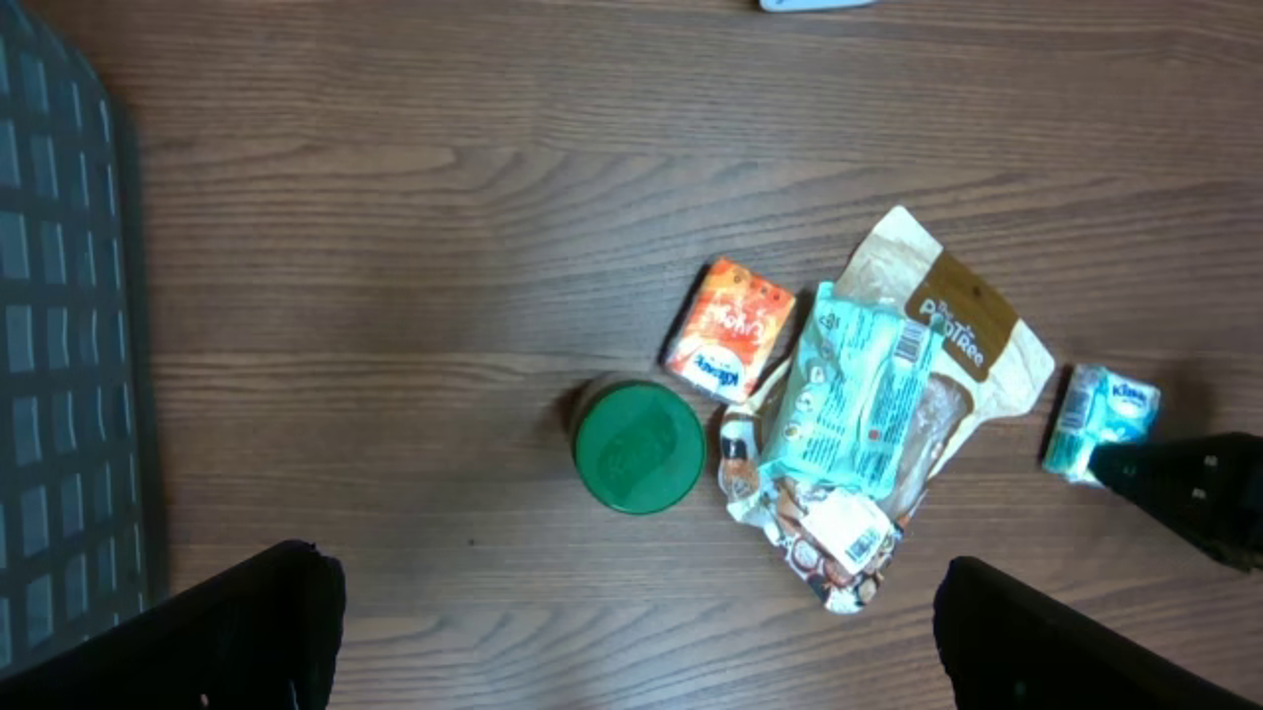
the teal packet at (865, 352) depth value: 37.3 centimetres
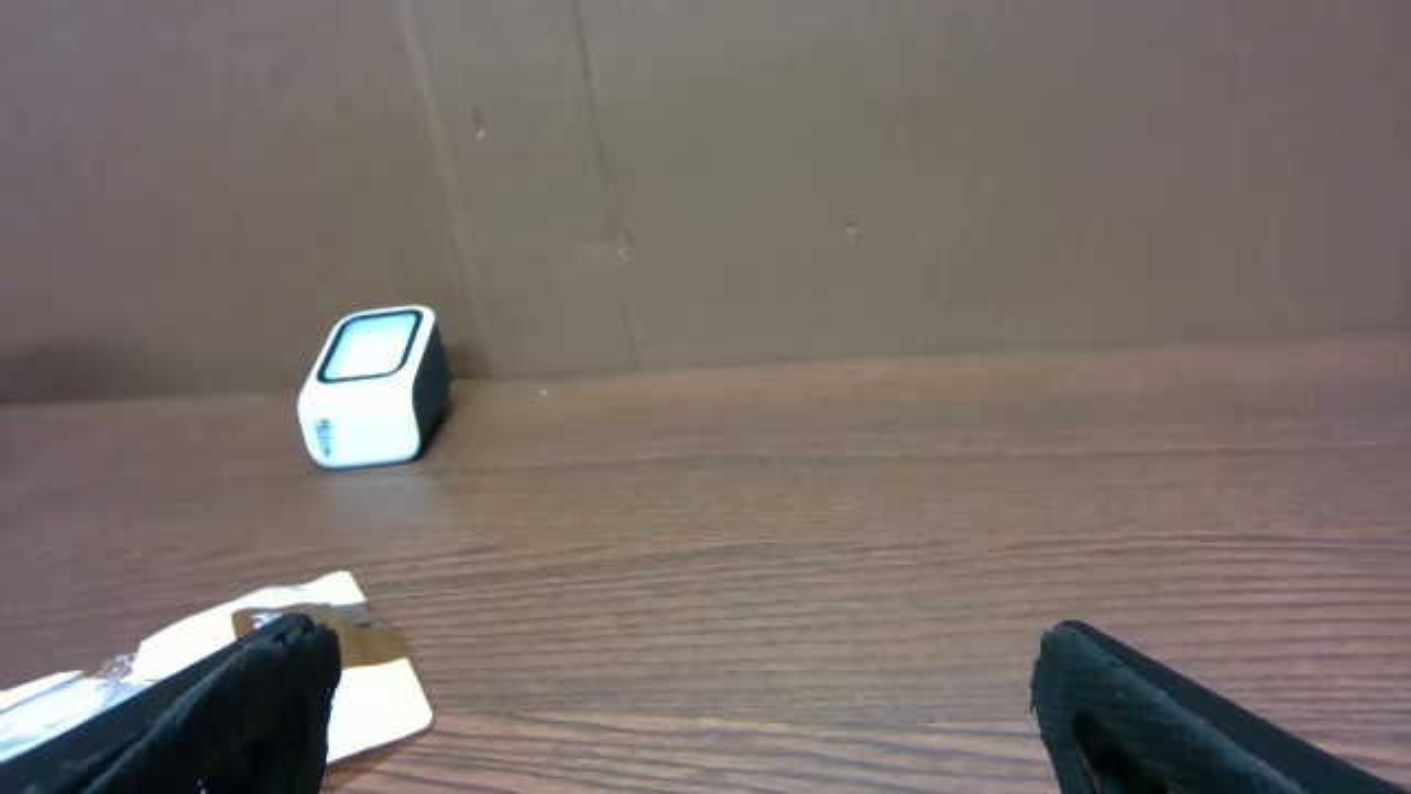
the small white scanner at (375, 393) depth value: 52.8 centimetres
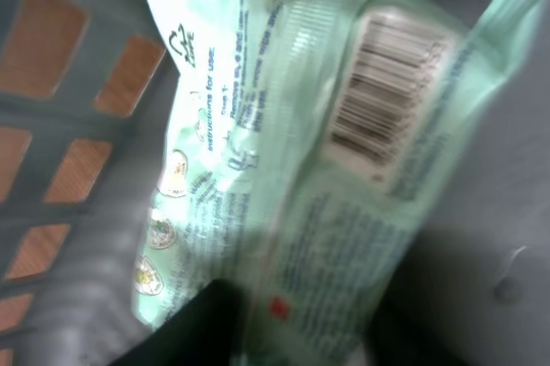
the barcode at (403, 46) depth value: 6.8 centimetres
